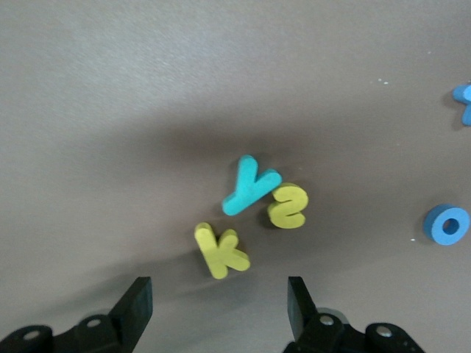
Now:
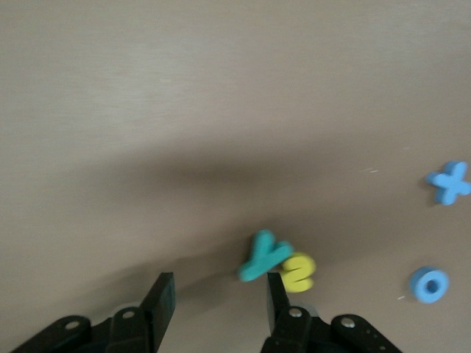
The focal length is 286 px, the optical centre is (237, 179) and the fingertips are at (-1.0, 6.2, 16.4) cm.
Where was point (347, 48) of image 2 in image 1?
out of view
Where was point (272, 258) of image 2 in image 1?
[259, 187]
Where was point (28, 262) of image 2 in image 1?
out of view
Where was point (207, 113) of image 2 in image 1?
out of view
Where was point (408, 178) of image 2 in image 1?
[431, 91]
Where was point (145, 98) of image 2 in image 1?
out of view
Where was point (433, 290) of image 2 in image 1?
[452, 231]
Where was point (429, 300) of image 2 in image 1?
[447, 242]
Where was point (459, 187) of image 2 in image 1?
out of view
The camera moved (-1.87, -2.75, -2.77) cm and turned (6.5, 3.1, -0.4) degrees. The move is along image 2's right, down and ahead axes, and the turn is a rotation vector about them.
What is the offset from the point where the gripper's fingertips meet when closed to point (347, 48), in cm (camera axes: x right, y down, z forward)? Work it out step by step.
Same point in image 1: out of view, so can't triangulate
Estimated depth ≈ 17.1 cm
Right of the camera ≈ 6.6 cm
Down from the camera ≈ -8.0 cm
From the fingertips = (right, down, depth) - fingertips = (6.6, -8.0, 17.1) - (-1.0, 6.2, 16.4) = (7.6, -14.2, 0.7) cm
If I closed now, would that point be between the fingertips? no
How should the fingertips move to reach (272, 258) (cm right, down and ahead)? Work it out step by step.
Same point in image 1: (259, 187)
Lens distortion: small
With the camera's turn undone = (259, 187) rotated by (-6.5, -3.1, 0.4) degrees = (243, 220)
Parallax in y = 220 - 258 = -38 px
Pixels from centre = 220 - 179 = 41 px
Depth = (focal length · move down - pixels from centre · move ahead) / parallax = (286 · (-2.75) - 41 · (-2.77)) / (-38) = (-786.5 - (-113.57)) / (-38) = -672.93 / (-38) = 17.7 cm
Right of the camera = (x - centre x) · depth / focal length = (272 - 237) · 17.7 / 286 = 2.2 cm
Down from the camera = (y - centre y) · depth / focal length = (258 - 179) · 17.7 / 286 = 4.9 cm
From the fingertips = (right, down, depth) - fingertips = (2.2, 4.9, 17.7) - (-1.0, 6.2, 16.4) = (3.2, -1.3, 1.3) cm
If I closed now, would that point be between the fingertips? maybe
